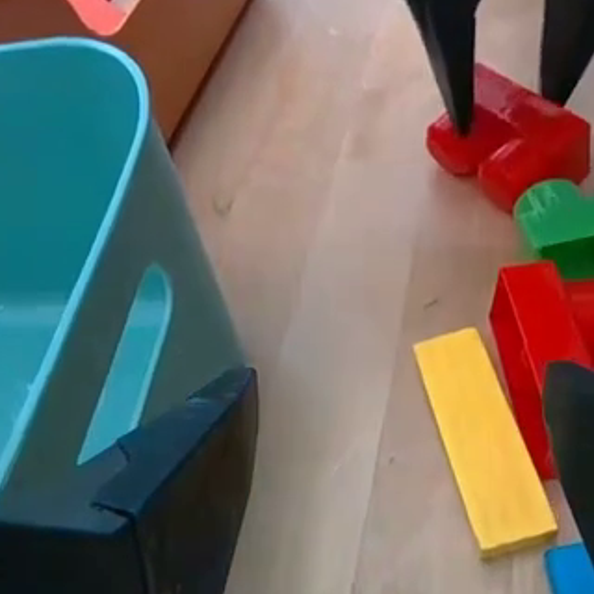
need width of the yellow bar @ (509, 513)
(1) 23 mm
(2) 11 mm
(1)
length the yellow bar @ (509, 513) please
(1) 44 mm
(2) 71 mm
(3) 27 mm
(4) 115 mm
(2)
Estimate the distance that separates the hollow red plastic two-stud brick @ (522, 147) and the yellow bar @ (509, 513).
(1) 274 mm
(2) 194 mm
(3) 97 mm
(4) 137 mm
(4)
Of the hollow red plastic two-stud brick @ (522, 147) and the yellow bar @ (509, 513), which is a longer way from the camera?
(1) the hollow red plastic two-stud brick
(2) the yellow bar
(1)
